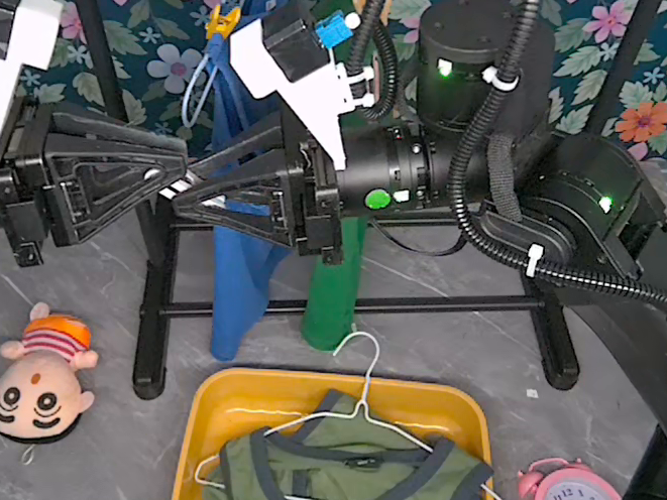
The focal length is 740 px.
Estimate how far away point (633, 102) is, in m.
1.174
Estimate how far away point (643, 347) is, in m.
0.427
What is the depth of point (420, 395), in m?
0.895
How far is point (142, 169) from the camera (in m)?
0.431
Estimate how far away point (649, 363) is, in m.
0.438
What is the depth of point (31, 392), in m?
0.882
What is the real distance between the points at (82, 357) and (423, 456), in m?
0.443
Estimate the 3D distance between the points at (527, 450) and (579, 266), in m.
0.594
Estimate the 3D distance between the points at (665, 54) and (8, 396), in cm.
103.0
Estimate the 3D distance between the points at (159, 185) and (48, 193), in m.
0.063
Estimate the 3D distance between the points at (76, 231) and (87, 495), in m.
0.572
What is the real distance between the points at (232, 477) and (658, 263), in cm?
57.3
